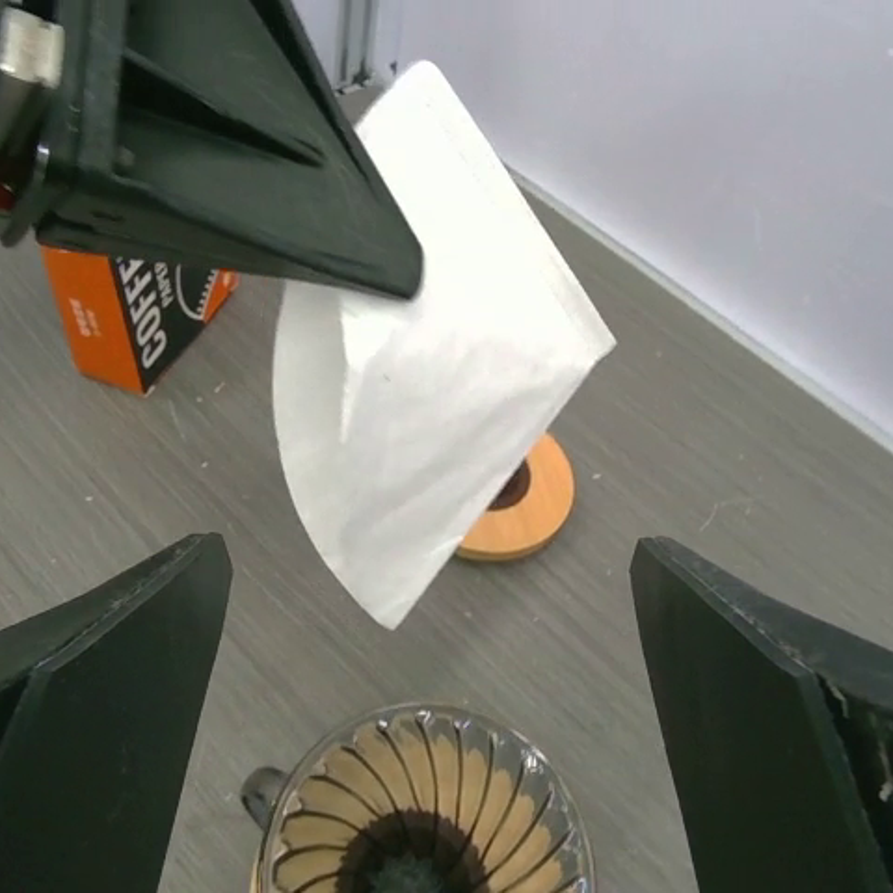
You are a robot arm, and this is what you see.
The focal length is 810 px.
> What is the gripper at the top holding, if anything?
A white paper filter
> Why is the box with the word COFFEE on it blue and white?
It isn't blue and white; the box is orange and black with white lettering.
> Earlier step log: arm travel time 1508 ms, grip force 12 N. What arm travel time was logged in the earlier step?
1508 ms
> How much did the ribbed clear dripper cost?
I can't tell its price from the photo.
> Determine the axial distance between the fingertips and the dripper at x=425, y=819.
Around 1.2 cm forward.
